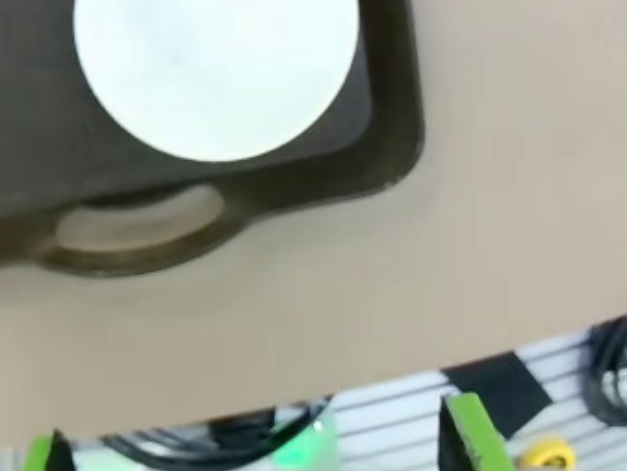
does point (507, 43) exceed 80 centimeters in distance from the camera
nope

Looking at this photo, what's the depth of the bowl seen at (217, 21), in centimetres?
25.1 centimeters

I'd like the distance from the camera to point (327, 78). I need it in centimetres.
26.8 centimeters

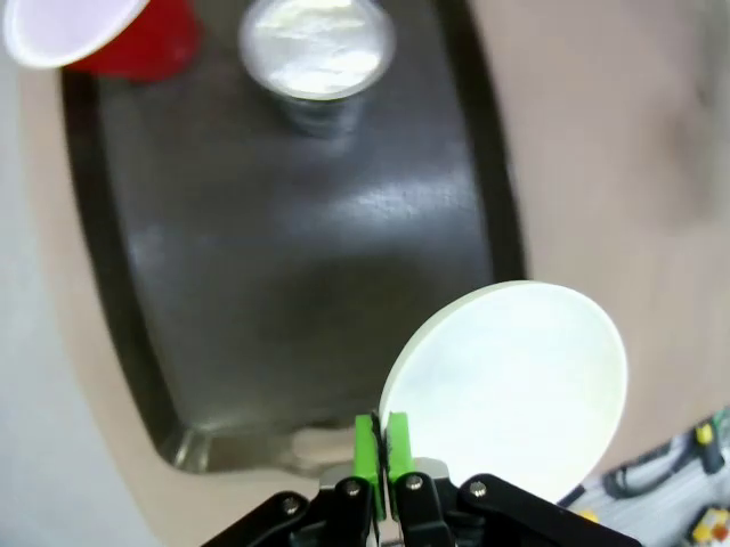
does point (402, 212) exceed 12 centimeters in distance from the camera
yep

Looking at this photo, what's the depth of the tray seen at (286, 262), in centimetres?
27.0 centimeters

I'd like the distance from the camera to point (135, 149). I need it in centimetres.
24.6 centimeters

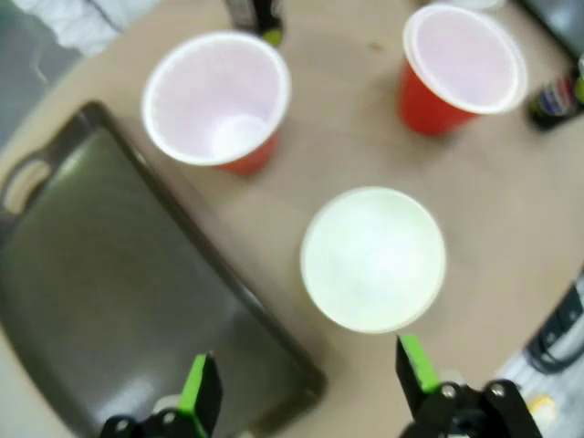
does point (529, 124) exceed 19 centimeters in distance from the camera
yep

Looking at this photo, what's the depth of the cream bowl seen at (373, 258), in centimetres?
25.1 centimeters

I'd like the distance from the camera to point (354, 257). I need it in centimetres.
25.2 centimeters

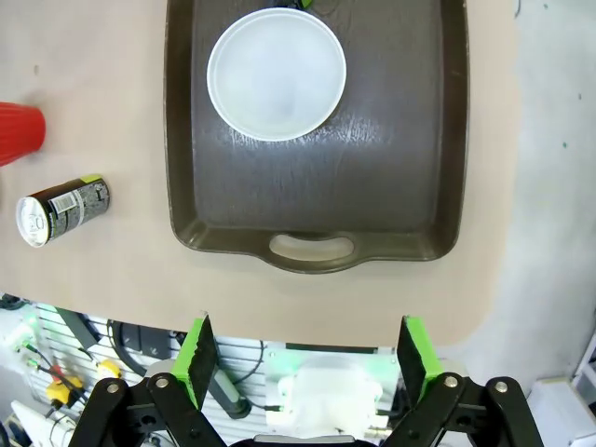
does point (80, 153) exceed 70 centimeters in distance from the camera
nope

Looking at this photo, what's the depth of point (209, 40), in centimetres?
29.7 centimeters

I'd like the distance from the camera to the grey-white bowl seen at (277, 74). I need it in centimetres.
30.0 centimeters

